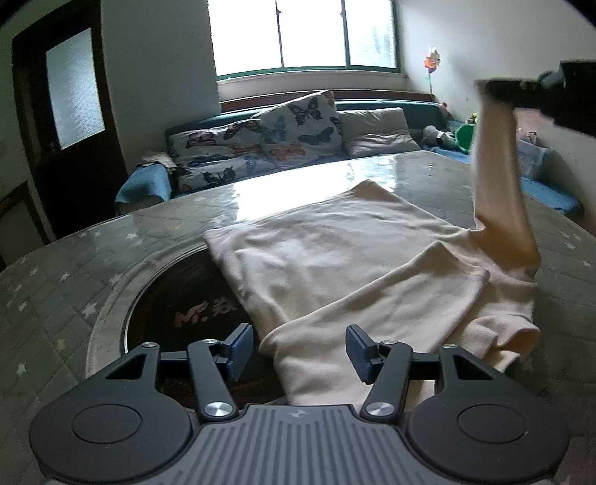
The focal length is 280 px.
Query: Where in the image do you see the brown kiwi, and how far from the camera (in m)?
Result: I don't see a brown kiwi.
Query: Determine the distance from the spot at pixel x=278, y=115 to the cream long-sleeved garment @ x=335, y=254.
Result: Close to 1.67m.
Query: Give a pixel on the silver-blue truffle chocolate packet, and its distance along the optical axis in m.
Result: This image doesn't seem to have a silver-blue truffle chocolate packet in it.
